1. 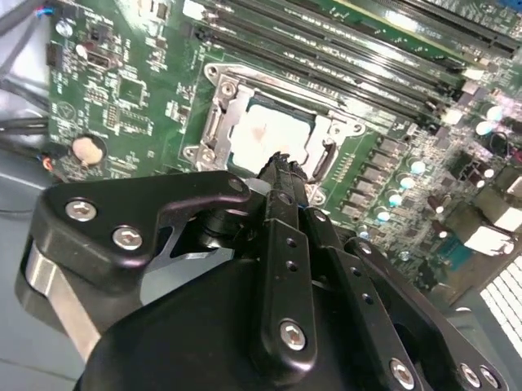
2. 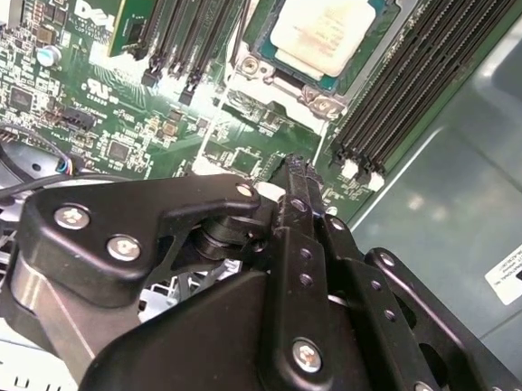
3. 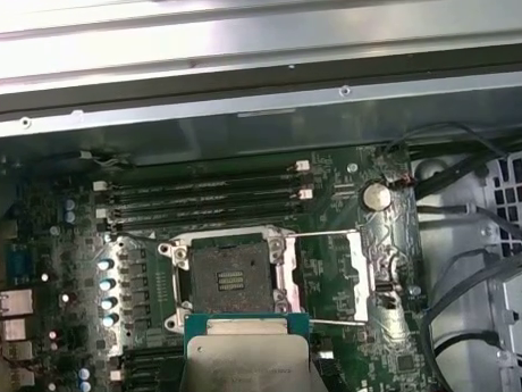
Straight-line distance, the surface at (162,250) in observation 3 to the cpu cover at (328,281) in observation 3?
12.4 centimetres

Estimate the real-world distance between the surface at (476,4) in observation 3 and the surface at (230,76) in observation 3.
27.9 centimetres

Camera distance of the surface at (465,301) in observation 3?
35.6 centimetres

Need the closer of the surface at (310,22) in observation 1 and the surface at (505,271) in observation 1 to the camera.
The surface at (310,22) in observation 1

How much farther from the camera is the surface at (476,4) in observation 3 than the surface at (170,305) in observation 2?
18.0 centimetres

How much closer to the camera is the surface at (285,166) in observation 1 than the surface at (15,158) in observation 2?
8.4 centimetres

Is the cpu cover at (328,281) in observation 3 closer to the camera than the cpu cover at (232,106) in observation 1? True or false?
False

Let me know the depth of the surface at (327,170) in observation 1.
21.3 centimetres

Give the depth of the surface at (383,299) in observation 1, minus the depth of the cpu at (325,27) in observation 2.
-7.8 centimetres

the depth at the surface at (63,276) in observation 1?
6.6 centimetres

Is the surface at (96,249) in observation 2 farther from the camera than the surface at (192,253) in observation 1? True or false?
False

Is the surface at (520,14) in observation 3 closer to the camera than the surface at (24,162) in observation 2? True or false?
False

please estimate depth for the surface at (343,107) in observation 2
20.9 centimetres

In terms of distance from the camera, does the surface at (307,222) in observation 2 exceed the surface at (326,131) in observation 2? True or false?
False

